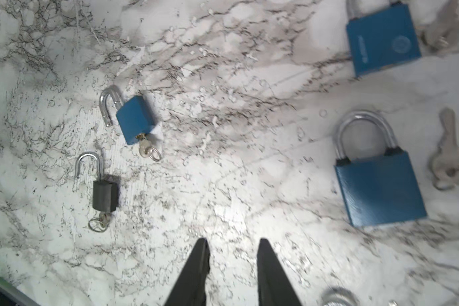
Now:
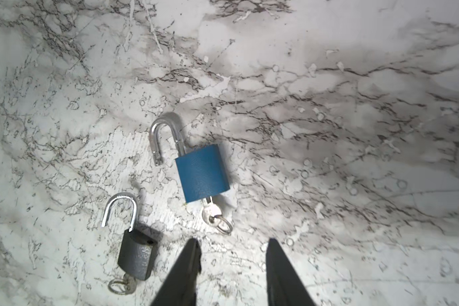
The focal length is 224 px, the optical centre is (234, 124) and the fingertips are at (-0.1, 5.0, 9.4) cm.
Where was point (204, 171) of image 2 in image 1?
[134, 116]
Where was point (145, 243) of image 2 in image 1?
[107, 184]
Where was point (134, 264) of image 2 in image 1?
[103, 202]
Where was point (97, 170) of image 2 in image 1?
[73, 145]
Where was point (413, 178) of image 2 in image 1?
[269, 75]
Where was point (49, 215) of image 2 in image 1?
[47, 191]
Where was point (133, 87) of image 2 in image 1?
[86, 75]
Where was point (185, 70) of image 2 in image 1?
[116, 51]
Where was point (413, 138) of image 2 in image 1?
[263, 46]
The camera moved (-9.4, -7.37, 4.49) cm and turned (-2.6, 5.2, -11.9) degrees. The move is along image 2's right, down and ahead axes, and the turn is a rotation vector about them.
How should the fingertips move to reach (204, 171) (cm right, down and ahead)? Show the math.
Same point in image 1: (134, 116)
Lens distortion: small
Without the rotation = (134, 116) rotated by (2.6, -5.2, 11.9) degrees = (113, 82)
Disparity in x = 113 − 204 = -91 px
Pixels from centre = 113 − 234 = -121 px
Depth = (focal length × move right − pixels from centre × move ahead) / disparity = (224 × (-9.4) − (-121) × 4.49) / (-91) = (-2105.6 − (-543.29)) / (-91) = -1562.31 / (-91) = 17.2 cm
Right of the camera ≈ -2.4 cm
Down from the camera ≈ 3.4 cm
From the fingertips = (right, down, depth) − fingertips = (-2.4, 3.4, 17.2) − (-0.1, 5.0, 9.4) = (-2.3, -1.6, 7.8) cm
Between the fingers? no
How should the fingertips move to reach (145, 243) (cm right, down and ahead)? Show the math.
Same point in image 1: (107, 184)
Lens distortion: small
Without the rotation = (107, 184) rotated by (2.6, -5.2, 11.9) degrees = (71, 146)
Disparity in y = 146 − 243 = -97 px
Pixels from centre = 146 − 124 = 22 px
Depth = (focal length × move down − pixels from centre × move ahead) / disparity = (224 × (-7.37) − 22 × 4.49) / (-97) = (-1650.88 − 98.78) / (-97) = -1749.66 / (-97) = 18.0 cm
Right of the camera ≈ -7.2 cm
Down from the camera ≈ 8.9 cm
From the fingertips = (right, down, depth) − fingertips = (-7.2, 8.9, 18.0) − (-0.1, 5.0, 9.4) = (-7.1, 3.9, 8.6) cm
Between the fingers? no
